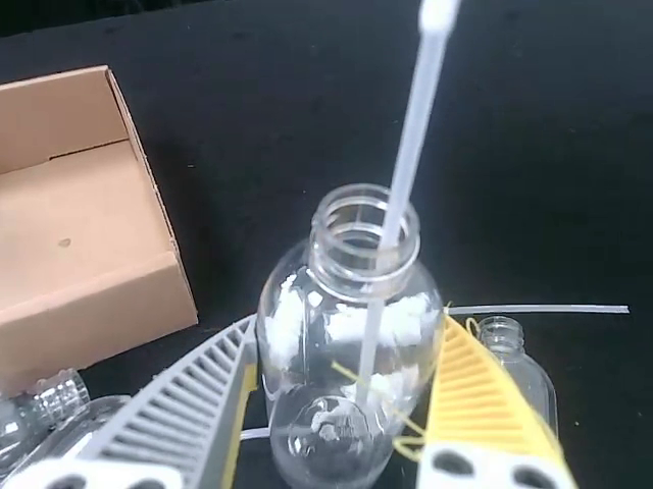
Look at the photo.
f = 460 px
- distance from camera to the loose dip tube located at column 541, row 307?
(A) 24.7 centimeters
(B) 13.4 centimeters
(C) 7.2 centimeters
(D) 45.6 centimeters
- A
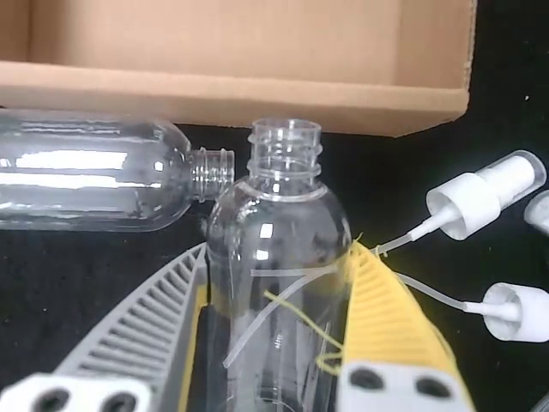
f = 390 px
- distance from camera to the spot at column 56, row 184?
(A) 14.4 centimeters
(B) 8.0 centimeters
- A
